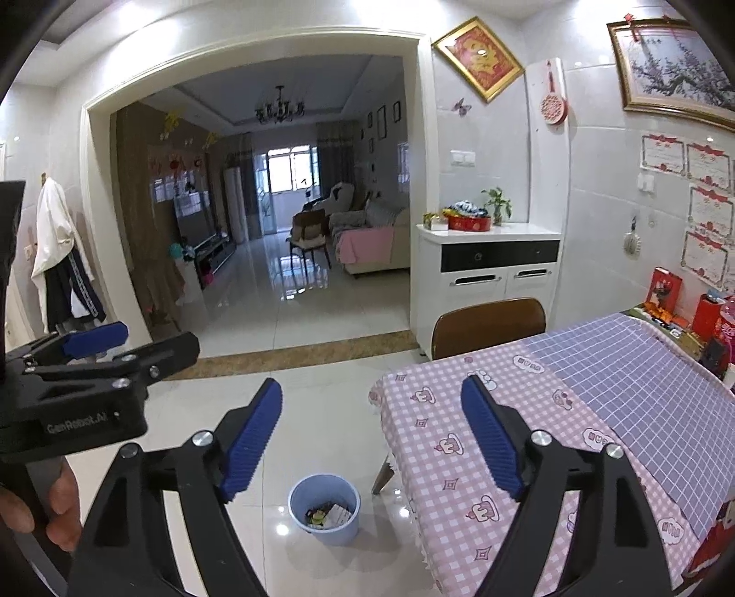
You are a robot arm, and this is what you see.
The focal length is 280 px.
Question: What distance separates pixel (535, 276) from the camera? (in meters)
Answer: 1.545

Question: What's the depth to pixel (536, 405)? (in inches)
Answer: 21.1

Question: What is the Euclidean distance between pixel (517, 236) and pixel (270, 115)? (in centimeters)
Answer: 377.6

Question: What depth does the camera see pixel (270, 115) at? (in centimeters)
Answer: 321.9

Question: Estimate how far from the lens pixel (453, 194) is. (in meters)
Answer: 1.554

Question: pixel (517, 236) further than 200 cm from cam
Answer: No

